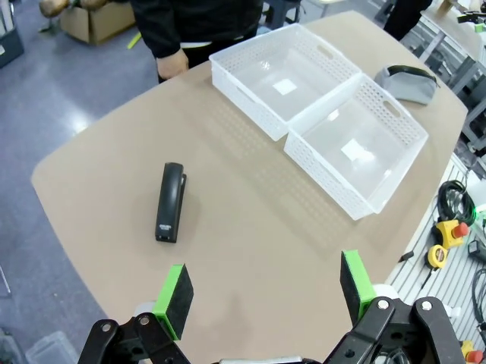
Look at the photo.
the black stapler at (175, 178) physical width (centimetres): 3.6
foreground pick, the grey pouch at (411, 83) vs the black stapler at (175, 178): black stapler
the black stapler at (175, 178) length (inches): 4.7
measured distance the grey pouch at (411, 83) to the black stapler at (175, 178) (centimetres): 67.2
